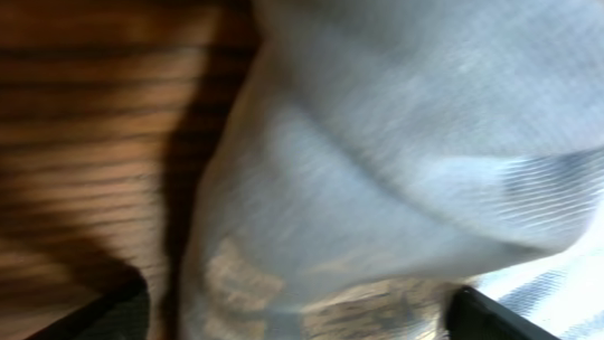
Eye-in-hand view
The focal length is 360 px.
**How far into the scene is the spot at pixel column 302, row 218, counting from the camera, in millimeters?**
I'd estimate 80 millimeters.

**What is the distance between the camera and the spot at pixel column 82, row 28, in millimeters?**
Approximately 62 millimeters.

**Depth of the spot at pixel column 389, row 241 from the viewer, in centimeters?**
Approximately 8.6 centimeters.

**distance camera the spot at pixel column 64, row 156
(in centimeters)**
7.1 centimeters, roughly.

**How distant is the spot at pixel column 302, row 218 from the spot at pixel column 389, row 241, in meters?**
Just about 0.022 meters.

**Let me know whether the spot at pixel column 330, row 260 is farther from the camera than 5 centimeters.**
Yep.

